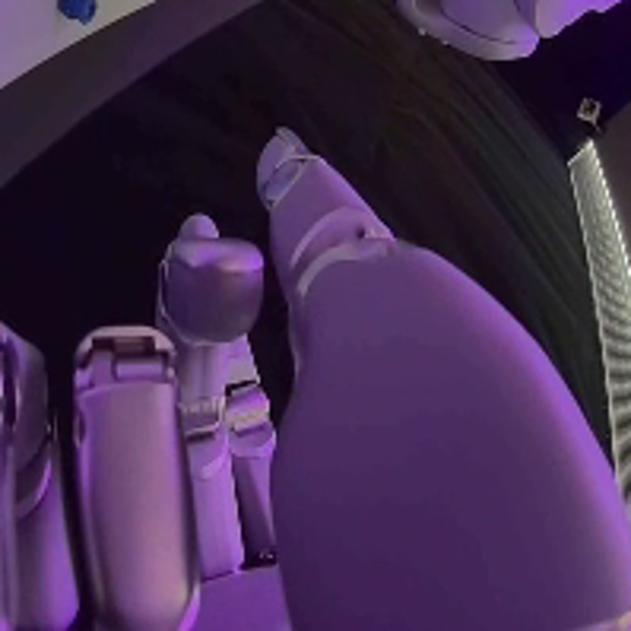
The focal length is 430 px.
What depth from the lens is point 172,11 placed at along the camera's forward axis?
41.7 centimetres

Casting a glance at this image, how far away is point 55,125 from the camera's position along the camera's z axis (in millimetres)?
333

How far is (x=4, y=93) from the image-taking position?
243mm

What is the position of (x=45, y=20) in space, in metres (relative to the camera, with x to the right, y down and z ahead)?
(-0.178, -0.157, 0.224)

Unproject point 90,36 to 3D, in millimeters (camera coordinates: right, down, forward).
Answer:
(-190, -190, 304)

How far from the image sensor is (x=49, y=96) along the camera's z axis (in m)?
0.299

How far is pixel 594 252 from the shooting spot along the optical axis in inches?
83.95

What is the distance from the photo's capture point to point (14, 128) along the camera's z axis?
0.910 ft

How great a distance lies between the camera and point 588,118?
98.68 inches

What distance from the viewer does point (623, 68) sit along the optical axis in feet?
7.609

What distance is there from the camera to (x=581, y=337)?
1.695 m
